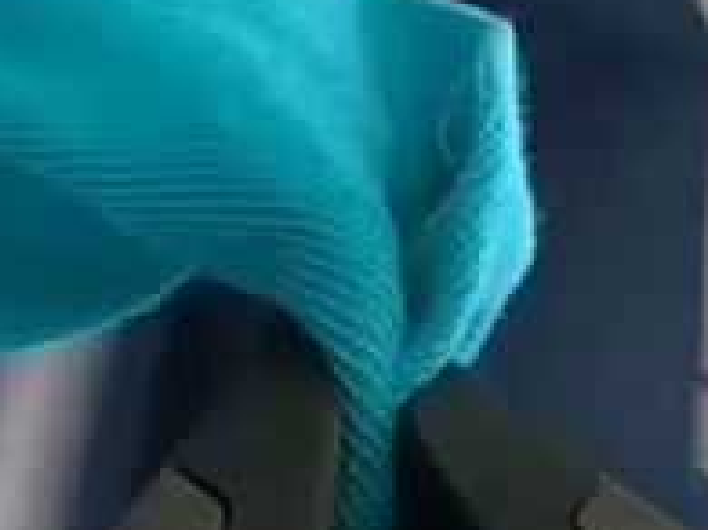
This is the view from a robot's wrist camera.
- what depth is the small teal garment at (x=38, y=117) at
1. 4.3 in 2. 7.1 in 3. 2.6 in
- 1. 4.3 in
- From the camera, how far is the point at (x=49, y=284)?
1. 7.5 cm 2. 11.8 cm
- 2. 11.8 cm
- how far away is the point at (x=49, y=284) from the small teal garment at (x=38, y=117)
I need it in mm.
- 19 mm
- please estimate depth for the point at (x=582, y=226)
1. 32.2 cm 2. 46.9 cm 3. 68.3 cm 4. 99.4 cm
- 2. 46.9 cm
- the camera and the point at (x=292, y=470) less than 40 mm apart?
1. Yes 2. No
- 2. No
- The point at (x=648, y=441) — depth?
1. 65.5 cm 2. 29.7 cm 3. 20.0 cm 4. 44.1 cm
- 4. 44.1 cm
